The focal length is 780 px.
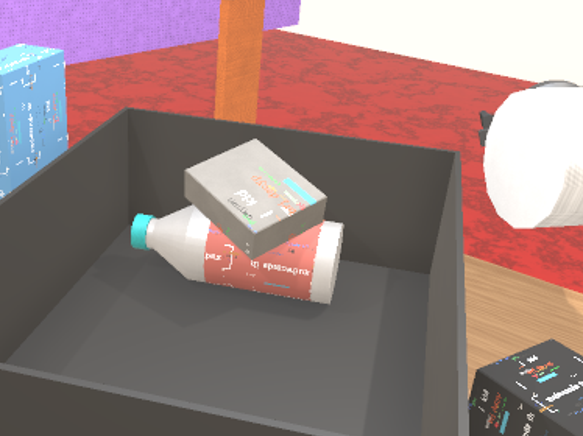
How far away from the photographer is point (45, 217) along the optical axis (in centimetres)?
56.5

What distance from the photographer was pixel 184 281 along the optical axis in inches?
26.08

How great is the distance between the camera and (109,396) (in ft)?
1.087

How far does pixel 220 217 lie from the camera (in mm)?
606

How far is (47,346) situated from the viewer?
1.816ft

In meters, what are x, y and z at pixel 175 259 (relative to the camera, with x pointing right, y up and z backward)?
(-0.097, -0.034, -0.638)

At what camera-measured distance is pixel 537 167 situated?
0.565 m

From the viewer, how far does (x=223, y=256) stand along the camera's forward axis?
2.044 ft

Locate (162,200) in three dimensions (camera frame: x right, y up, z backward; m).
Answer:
(-0.123, 0.017, -0.736)

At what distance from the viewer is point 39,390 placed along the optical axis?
33.7 centimetres

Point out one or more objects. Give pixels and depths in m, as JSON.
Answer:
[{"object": "bottle", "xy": [233, 267], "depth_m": 0.625}, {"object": "box", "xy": [254, 198], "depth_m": 0.603}]
